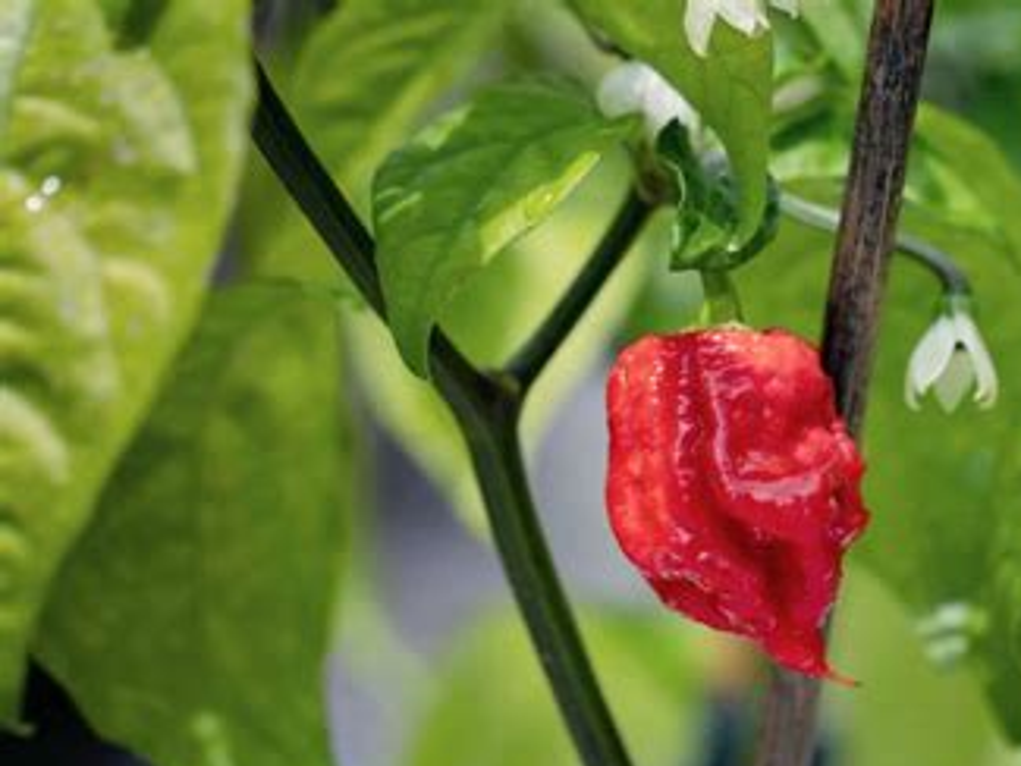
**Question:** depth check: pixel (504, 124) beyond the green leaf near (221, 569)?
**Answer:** no

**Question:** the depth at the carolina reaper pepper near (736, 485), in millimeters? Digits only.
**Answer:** 534

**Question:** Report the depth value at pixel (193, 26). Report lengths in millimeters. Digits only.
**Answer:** 521

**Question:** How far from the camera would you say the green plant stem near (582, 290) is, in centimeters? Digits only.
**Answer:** 57.3

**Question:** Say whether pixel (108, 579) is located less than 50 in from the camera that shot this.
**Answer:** yes

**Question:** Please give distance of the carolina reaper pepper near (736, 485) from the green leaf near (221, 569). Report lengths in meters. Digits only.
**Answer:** 0.141

